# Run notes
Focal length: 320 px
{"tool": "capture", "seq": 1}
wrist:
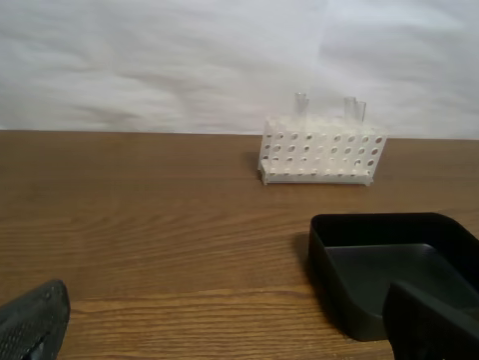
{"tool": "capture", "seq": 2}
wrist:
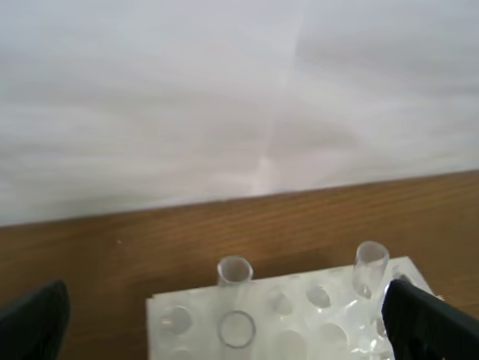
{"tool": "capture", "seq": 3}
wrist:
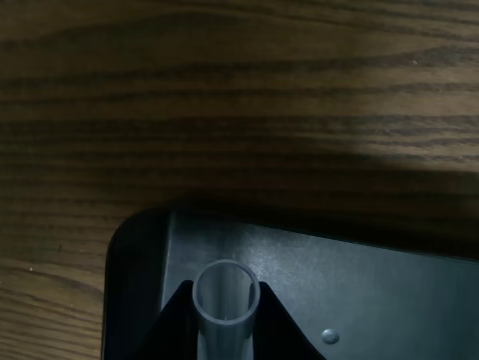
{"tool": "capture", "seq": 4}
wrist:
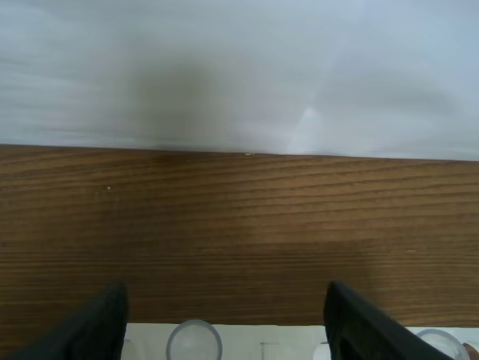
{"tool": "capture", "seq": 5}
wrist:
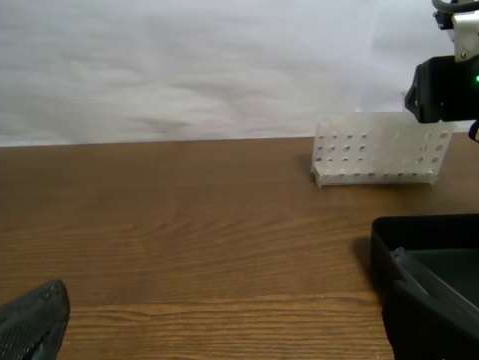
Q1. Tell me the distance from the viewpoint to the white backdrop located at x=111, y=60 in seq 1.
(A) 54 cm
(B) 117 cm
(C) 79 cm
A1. A

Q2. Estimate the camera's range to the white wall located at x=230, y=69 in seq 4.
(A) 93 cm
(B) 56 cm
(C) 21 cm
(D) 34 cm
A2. C

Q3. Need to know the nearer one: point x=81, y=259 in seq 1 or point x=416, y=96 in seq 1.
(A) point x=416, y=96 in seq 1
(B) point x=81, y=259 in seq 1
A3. B

